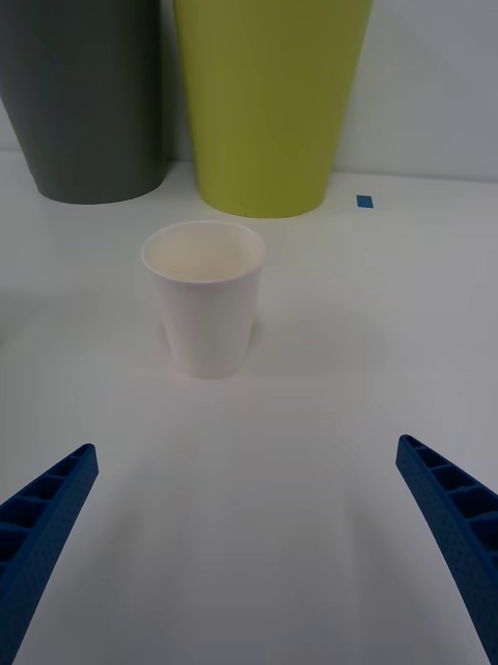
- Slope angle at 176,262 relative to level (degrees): 74
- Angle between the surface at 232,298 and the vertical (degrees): 8
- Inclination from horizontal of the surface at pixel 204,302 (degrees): 83
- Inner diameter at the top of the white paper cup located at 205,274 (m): 0.062
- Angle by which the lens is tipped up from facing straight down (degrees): 50
